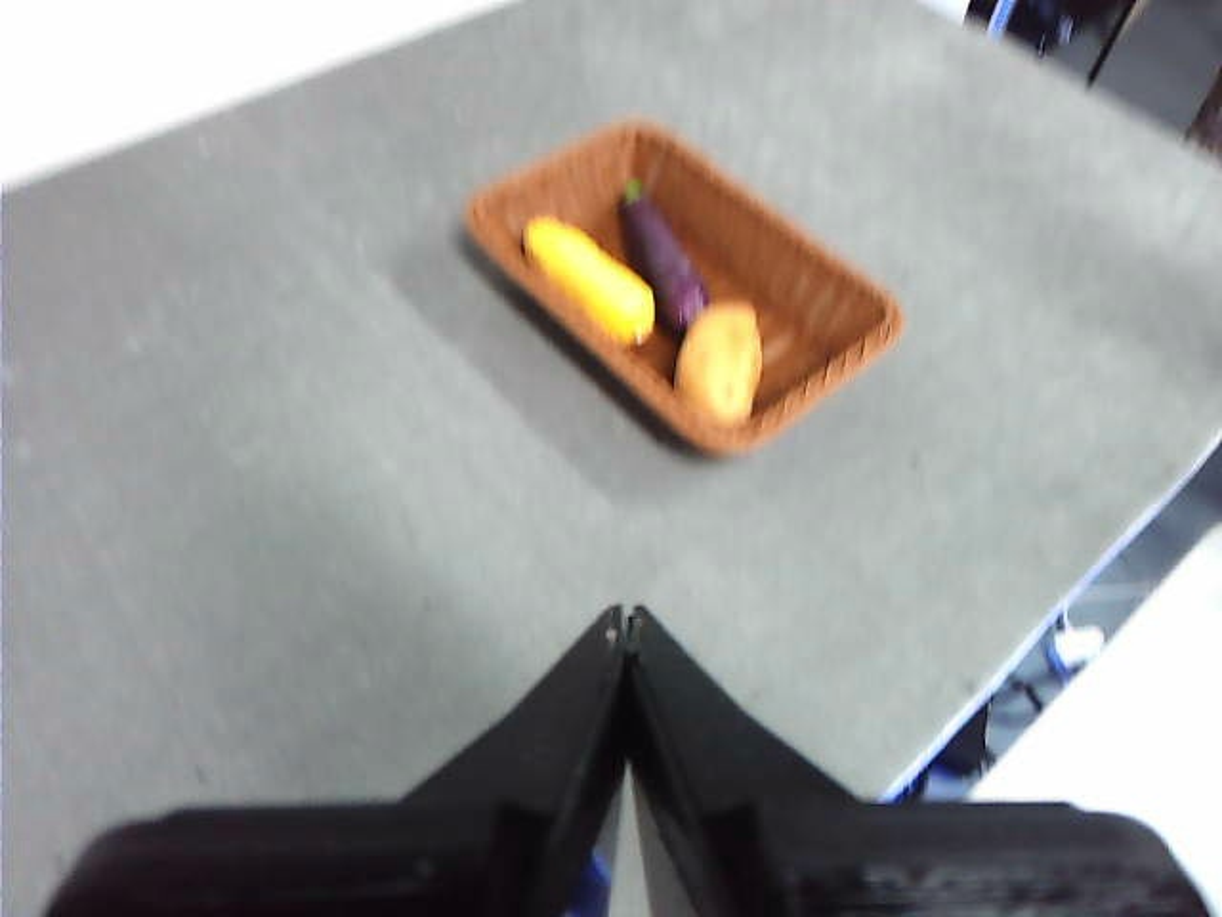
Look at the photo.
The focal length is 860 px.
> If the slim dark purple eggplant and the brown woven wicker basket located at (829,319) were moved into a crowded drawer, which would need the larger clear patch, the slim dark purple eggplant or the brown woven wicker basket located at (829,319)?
the brown woven wicker basket
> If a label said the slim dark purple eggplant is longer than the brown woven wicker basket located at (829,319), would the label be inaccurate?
yes
